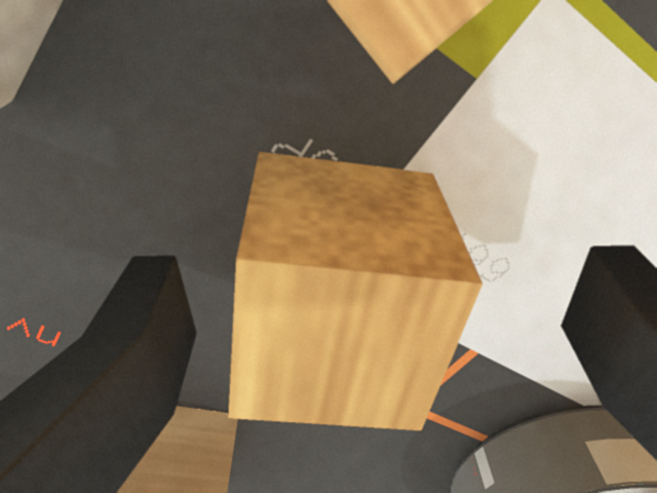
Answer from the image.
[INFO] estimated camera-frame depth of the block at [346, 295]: 82 mm
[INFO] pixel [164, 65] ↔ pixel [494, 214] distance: 83 mm
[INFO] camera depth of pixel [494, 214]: 122 mm
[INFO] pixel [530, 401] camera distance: 165 mm
